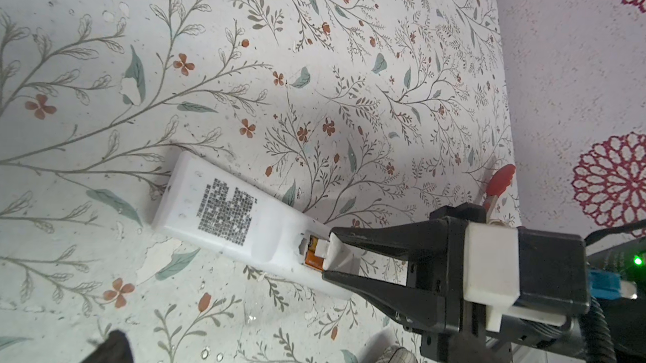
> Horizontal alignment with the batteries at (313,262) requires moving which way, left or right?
Easy: right.
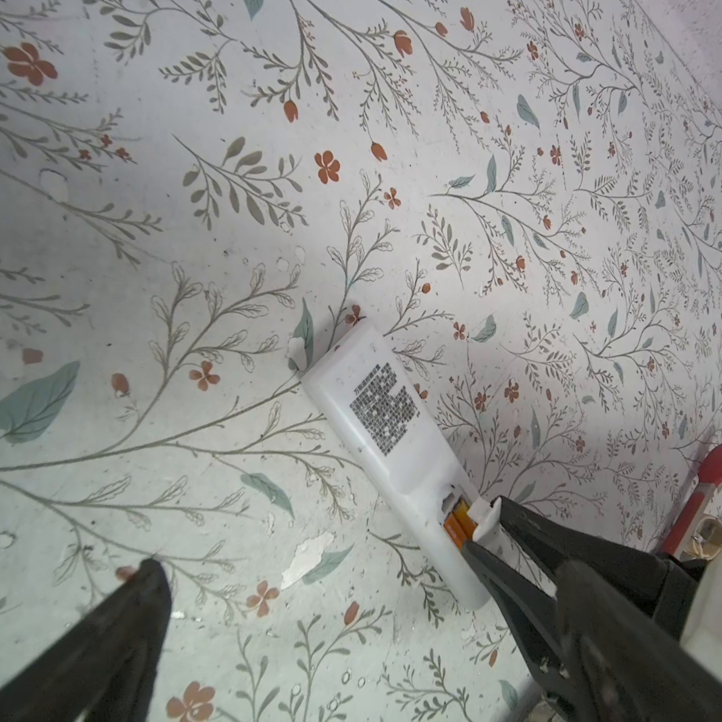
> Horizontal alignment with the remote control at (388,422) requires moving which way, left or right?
Easy: right.
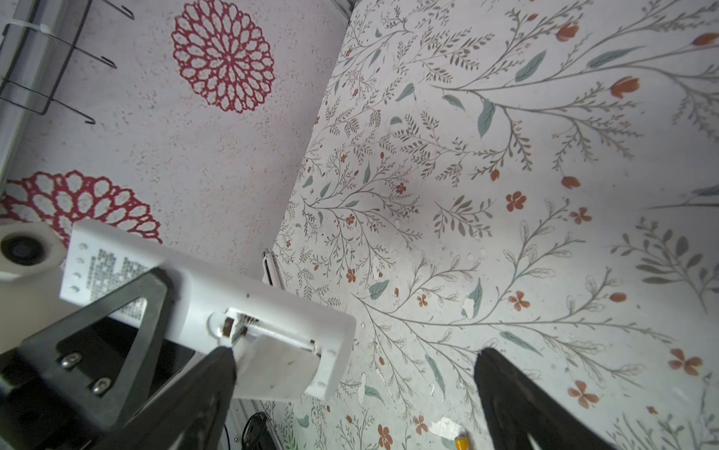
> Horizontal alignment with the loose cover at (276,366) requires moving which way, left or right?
Easy: left.
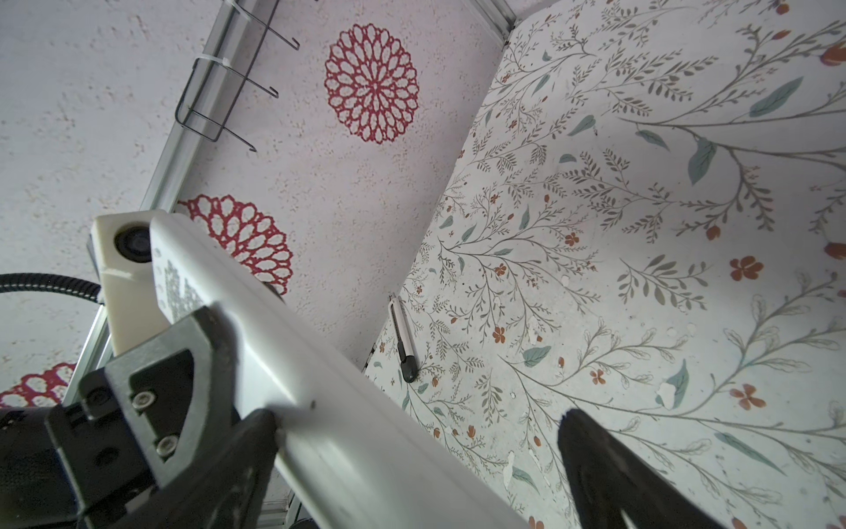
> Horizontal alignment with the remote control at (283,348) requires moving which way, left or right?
Easy: left.
